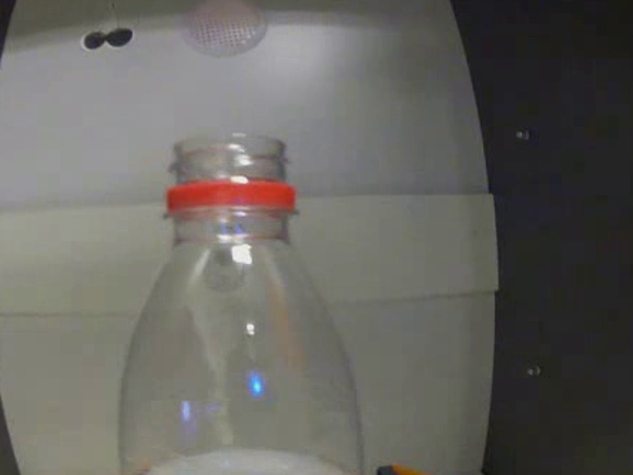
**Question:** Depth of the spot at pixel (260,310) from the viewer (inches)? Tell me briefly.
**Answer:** The estimated depth of the spot at pixel (260,310) from the camera is 3.5in.

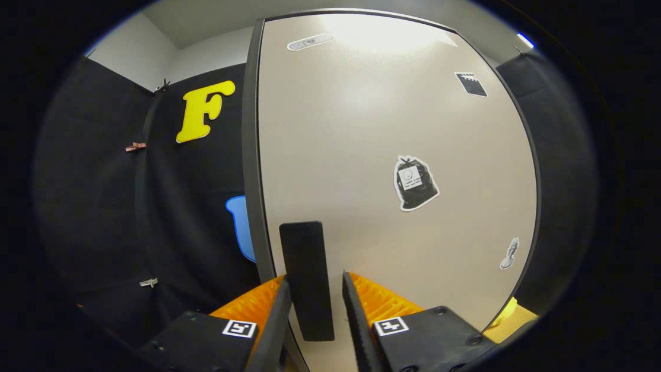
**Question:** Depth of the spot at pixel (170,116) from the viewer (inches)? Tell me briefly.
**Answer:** The estimated depth of the spot at pixel (170,116) from the camera is 20.7in.

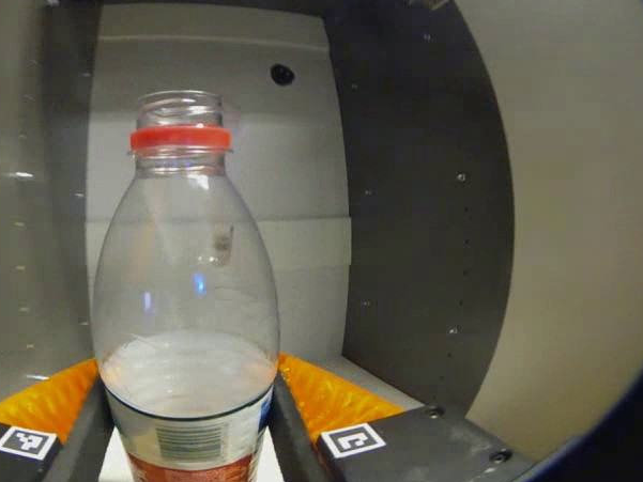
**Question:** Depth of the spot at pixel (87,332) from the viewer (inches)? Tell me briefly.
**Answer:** The estimated depth of the spot at pixel (87,332) from the camera is 12.5in.

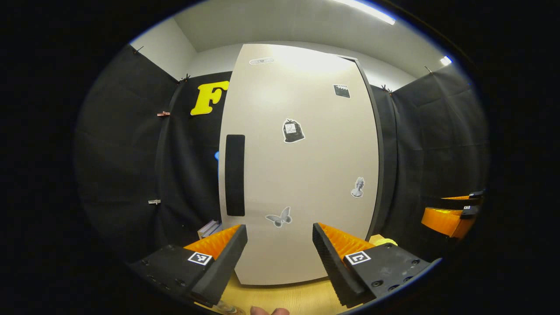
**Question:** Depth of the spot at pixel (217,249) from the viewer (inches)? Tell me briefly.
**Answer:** The estimated depth of the spot at pixel (217,249) from the camera is 3.2in.

